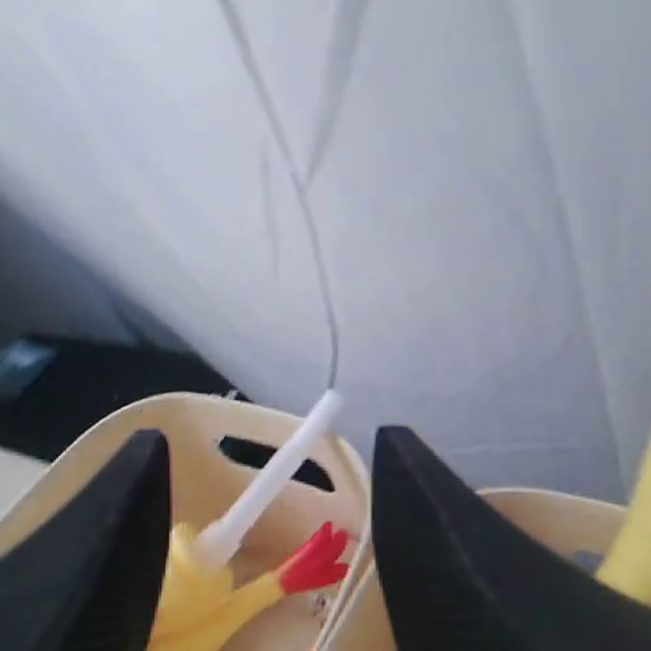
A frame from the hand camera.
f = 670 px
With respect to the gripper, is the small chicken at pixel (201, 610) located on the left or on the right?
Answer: Left
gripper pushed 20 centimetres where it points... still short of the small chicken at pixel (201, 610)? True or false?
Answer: False
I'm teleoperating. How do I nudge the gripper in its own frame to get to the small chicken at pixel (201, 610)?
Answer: Left: 2.8 centimetres, down: 15.5 centimetres, forward: 12.3 centimetres
